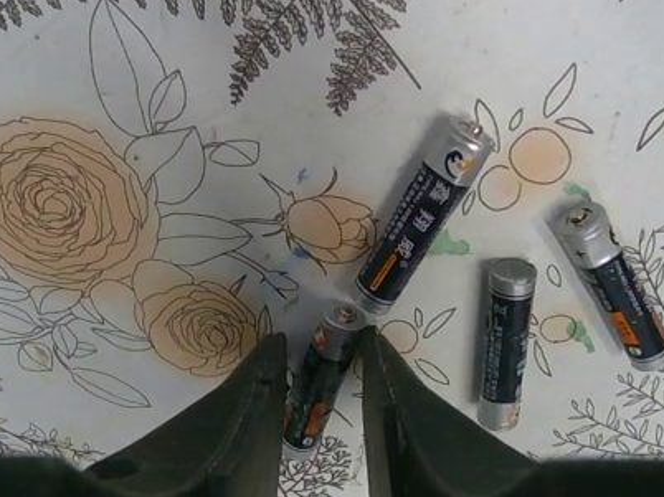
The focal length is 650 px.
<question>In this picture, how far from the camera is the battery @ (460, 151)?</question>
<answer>Close to 11.7 cm.</answer>
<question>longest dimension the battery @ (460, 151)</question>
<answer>It measures roughly 4.3 cm.</answer>
